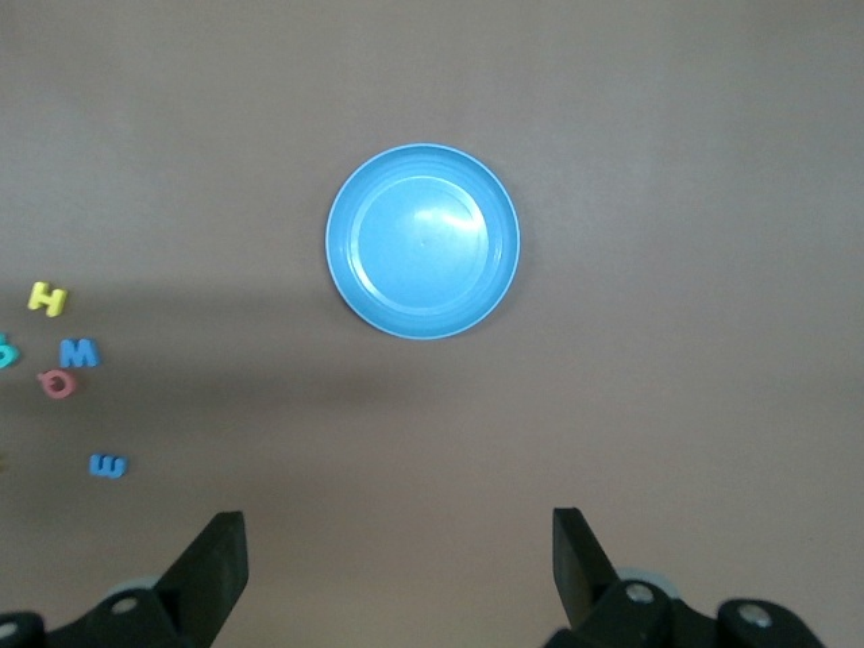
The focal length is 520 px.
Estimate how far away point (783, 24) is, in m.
0.524
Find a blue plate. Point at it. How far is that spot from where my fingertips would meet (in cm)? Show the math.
Where the fingertips would meet: at (400, 516), depth ~ 16.4 cm
Blue plate: at (421, 226), depth ~ 55.2 cm
Ahead = object depth - fingertip depth = 55.2 - 16.4 = 38.8 cm
Right of the fingertips ~ -0.3 cm
Down from the fingertips ~ -16.5 cm
Distance = sqrt(ahead**2 + right**2 + down**2) = sqrt(38.8**2 + (-0.3)**2 + (-16.5)**2) = 42.2 cm
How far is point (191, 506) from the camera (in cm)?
60.5
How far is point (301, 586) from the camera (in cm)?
62.0
